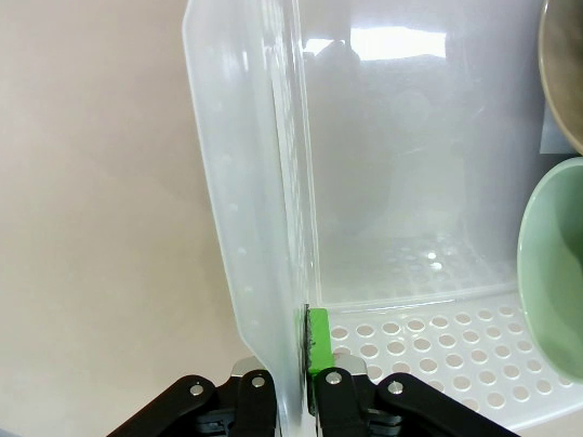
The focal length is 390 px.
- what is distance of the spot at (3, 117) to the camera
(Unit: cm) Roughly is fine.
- Around 16 centimeters.
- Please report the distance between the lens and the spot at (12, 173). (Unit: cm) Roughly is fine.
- 17 centimeters or so.
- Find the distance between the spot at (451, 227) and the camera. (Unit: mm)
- 186 millimeters.
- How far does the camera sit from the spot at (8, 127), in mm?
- Its depth is about 158 millimeters.
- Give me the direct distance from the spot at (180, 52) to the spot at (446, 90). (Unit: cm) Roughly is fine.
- The distance is about 11 centimeters.
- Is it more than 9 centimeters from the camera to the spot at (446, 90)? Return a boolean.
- True
